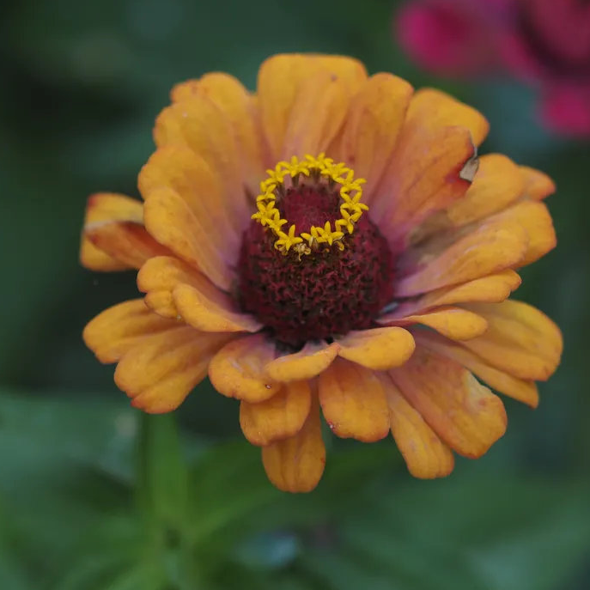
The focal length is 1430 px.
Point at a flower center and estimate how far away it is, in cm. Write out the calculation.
Location: (313, 255)
Edge pixels: (307, 155), (317, 338)
Size in the image = √((317 - 307)² + (338 - 155)²) = 183 px
Physical size ≈ 2.5 cm
Depth = focal length · physical size / size in the image = 1430 · 2.5 / 183 = 19.5 cm
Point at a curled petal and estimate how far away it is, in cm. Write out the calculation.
Location: (460, 294)
Edge pixels: (380, 320), (520, 278)
Size in the image = √((520 - 380)² + (320 - 278)²) = 146 px
Physical size ≈ 1.8 cm
Depth = focal length · physical size / size in the image = 1430 · 1.8 / 146 = 17.6 cm
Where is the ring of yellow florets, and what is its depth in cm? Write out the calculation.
Location: (315, 232)
Edge pixels: (252, 218), (361, 191)
Size in the image = √((361 - 252)² + (218 - 191)²) = 112 px
Physical size ≈ 1.5 cm
Depth = focal length · physical size / size in the image = 1430 · 1.5 / 112 = 19.2 cm
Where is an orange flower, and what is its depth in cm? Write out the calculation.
Location: (327, 266)
Edge pixels: (91, 199), (559, 337)
Size in the image = √((559 - 91)² + (337 - 199)²) = 488 px
Physical size ≈ 6.5 cm
Depth = focal length · physical size / size in the image = 1430 · 6.5 / 488 = 19.0 cm
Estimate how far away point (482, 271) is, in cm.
18.0
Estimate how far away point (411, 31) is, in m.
0.266
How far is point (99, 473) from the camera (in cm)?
21.6
